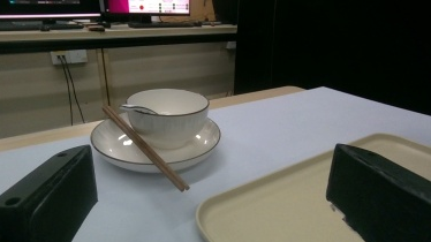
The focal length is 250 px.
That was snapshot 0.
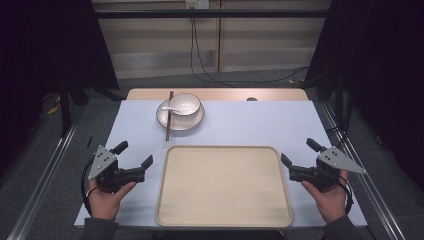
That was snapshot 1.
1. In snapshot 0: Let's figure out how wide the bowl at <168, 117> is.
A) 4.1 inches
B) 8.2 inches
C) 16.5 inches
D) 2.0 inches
A
